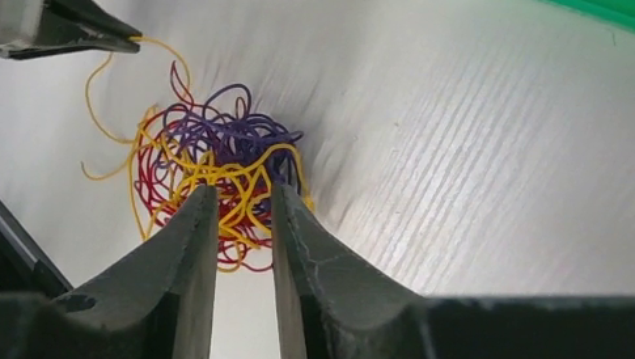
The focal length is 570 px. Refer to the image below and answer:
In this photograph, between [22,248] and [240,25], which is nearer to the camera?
[240,25]

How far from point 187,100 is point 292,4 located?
9.4 centimetres

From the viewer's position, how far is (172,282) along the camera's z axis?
8.4cm

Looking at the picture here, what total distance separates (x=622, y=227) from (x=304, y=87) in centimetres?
16.1

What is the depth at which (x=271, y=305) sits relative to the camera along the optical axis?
1.066ft

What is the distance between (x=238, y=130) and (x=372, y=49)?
8.3 cm

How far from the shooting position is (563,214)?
0.820 feet

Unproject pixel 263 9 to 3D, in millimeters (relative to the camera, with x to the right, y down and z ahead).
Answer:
(-32, -100, 325)

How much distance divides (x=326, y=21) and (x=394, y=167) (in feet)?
0.286

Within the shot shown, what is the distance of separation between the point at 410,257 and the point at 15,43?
199mm

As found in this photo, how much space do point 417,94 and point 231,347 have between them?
0.183 meters

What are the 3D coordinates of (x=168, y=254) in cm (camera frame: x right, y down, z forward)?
(-2.5, 1.3, 9.5)

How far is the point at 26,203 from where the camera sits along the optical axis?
0.451 metres

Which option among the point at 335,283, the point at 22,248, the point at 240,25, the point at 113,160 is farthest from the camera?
the point at 22,248

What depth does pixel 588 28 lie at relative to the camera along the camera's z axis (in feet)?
0.797

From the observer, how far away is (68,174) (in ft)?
1.382

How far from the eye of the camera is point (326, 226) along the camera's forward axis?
30.6 centimetres

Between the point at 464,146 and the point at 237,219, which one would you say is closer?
the point at 464,146

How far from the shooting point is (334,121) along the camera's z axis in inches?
11.92

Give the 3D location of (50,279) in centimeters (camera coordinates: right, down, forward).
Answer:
(-21.0, 7.9, 43.0)

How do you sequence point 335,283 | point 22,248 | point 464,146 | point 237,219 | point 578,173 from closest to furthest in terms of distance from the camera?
1. point 335,283
2. point 578,173
3. point 464,146
4. point 237,219
5. point 22,248

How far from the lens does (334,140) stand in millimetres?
303

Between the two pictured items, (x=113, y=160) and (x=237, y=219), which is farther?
(x=113, y=160)
